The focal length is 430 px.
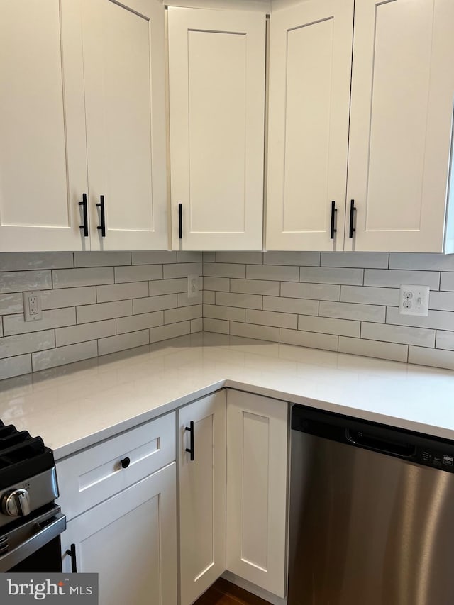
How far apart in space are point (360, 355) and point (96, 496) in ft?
4.05

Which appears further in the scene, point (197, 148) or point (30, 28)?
point (197, 148)

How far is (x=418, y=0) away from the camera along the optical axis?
4.49ft

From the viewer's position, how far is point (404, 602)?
4.31 ft

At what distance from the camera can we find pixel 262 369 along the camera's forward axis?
1.71m

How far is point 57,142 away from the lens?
133 centimetres

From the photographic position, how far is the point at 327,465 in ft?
4.62

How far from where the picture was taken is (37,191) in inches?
50.8

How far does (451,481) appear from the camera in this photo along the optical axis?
46.8 inches

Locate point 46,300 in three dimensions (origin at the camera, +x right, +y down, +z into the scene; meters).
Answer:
(-0.69, -0.01, 1.66)

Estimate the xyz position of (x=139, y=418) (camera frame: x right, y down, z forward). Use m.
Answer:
(-0.25, 0.34, 1.26)

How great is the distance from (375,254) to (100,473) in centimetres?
134

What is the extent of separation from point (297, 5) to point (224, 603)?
7.63 ft

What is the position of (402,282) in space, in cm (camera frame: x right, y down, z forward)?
(71, -8, 176)

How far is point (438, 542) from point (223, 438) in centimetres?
75

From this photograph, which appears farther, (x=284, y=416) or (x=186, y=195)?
(x=186, y=195)

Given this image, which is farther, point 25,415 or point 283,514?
point 283,514

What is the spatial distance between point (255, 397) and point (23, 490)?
0.81m

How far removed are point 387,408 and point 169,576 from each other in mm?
904

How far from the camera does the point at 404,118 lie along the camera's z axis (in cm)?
144

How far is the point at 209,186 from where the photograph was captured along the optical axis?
1.74 m
